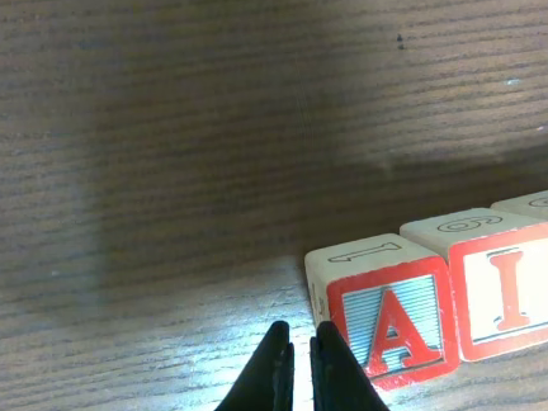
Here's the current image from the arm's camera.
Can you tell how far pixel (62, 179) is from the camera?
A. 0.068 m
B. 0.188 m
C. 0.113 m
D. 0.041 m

C.

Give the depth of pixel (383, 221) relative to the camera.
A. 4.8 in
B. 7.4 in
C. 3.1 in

A.

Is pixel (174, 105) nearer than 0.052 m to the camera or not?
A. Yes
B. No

B.

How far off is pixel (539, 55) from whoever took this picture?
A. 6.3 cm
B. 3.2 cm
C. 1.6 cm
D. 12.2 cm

D.

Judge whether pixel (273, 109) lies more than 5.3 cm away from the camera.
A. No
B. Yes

B.

